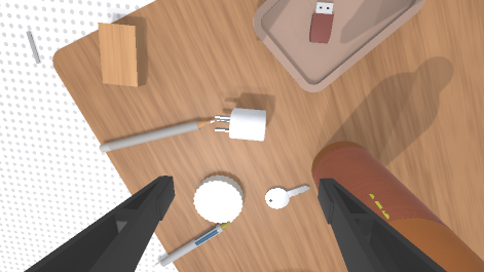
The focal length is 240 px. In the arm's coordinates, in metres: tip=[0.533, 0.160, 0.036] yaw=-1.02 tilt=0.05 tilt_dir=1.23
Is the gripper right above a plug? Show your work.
Plug: at (245, 124)
Going straight down, the gripper lands at: (254, 121)
Error right in the picture ~ -0.009 m
Error up in the picture ~ -0.003 m
Picture right, in the arm's axes = (cos(yaw), sin(yaw)) = (cos(-1.02), sin(-1.02)) = (0.523, -0.852)
Picture up, in the arm's axes = (-sin(yaw), cos(yaw)) = (0.852, 0.523)
Move = error right * picture right + error up * picture up = -0.009 * (0.523, -0.852) + (-0.003) * (0.852, 0.523) = (-0.007, 0.006) m
Goal = tip + move = (0.533, 0.160) + (-0.007, 0.006) = (0.526, 0.166) m
Length of the move = sqrt((-0.007)**2 + 0.006**2) = 0.009 m
Lined up (within 0.02 m)? 0.009 < 0.02, so yes
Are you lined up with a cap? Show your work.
Cap: at (219, 199)
Going straight down, the gripper lands at: (254, 121)
Error right in the picture ~ -0.040 m
Error up in the picture ~ -0.098 m
Picture right, in the arm's axes = (cos(yaw), sin(yaw)) = (cos(-1.02), sin(-1.02)) = (0.523, -0.852)
Picture up, in the arm's axes = (-sin(yaw), cos(yaw)) = (0.852, 0.523)
Move = error right * picture right + error up * picture up = -0.040 * (0.523, -0.852) + (-0.098) * (0.852, 0.523) = (-0.104, -0.017) m
Goal = tip + move = (0.533, 0.160) + (-0.104, -0.017) = (0.429, 0.143) m
Length of the move = sqrt((-0.104)**2 + (-0.017)**2) = 0.105 m
Lined up (within 0.02 m)? 0.105 >= 0.02, so no
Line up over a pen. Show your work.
Pen: at (154, 136)
Going straight down, the gripper lands at: (254, 121)
Error right in the picture ~ -0.107 m
Error up in the picture ~ -0.026 m
Picture right, in the arm's axes = (cos(yaw), sin(yaw)) = (cos(-1.02), sin(-1.02)) = (0.523, -0.852)
Picture up, in the arm's axes = (-sin(yaw), cos(yaw)) = (0.852, 0.523)
Move = error right * picture right + error up * picture up = -0.107 * (0.523, -0.852) + (-0.026) * (0.852, 0.523) = (-0.078, 0.078) m
Goal = tip + move = (0.533, 0.160) + (-0.078, 0.078) = (0.455, 0.238) m
Length of the move = sqrt((-0.078)**2 + 0.078**2) = 0.110 m
Lined up before moving (within 0.02 m)? 0.110 >= 0.02, so no
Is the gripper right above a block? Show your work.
Block: at (122, 54)
Going straight down, the gripper lands at: (254, 121)
Error right in the picture ~ -0.124 m
Error up in the picture ~ 0.058 m
Picture right, in the arm's axes = (cos(yaw), sin(yaw)) = (cos(-1.02), sin(-1.02)) = (0.523, -0.852)
Picture up, in the arm's axes = (-sin(yaw), cos(yaw)) = (0.852, 0.523)
Move = error right * picture right + error up * picture up = -0.124 * (0.523, -0.852) + 0.058 * (0.852, 0.523) = (-0.015, 0.136) m
Goal = tip + move = (0.533, 0.160) + (-0.015, 0.136) = (0.518, 0.296) m
Length of the move = sqrt((-0.015)**2 + 0.136**2) = 0.137 m
Lined up (within 0.02 m)? 0.137 >= 0.02, so no
